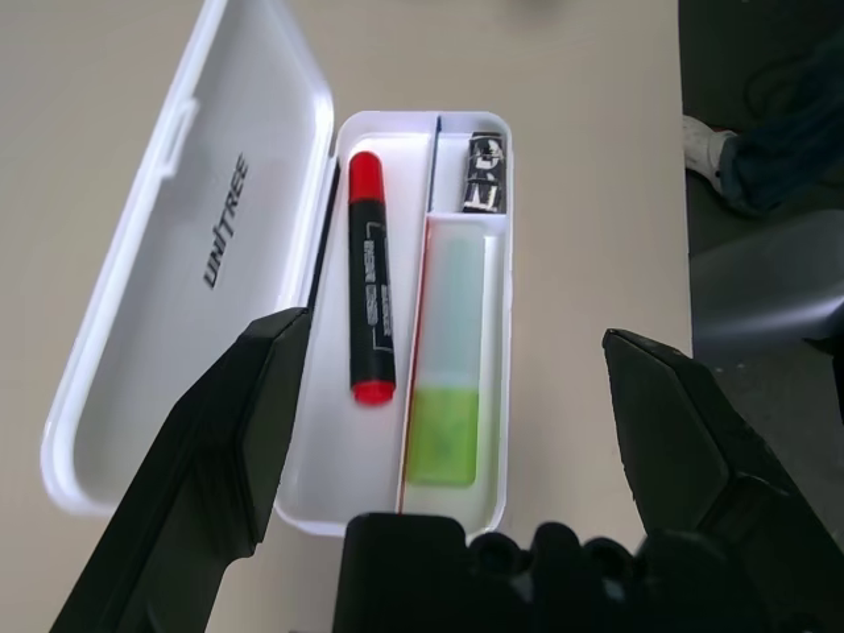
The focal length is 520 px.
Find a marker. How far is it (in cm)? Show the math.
Pixel: (371, 315)
Edges: (350, 279), (388, 278)
Span in the image = √((388 - 350)² + (279 - 278)²) = 38 px
Real span ≈ 1.6 cm
Distance from the camera = focal length · real span / span in the image = 520 · 1.6 / 38 = 21.9 cm
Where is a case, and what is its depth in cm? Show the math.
Pixel: (235, 205)
Edges: (108, 251), (510, 285)
Span in the image = √((510 - 108)² + (285 - 251)²) = 403 px
Real span ≈ 15.0 cm
Distance from the camera = focal length · real span / span in the image = 520 · 15.0 / 403 = 19.4 cm
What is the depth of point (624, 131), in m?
0.260
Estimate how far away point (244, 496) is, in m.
0.084
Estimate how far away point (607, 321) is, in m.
0.218
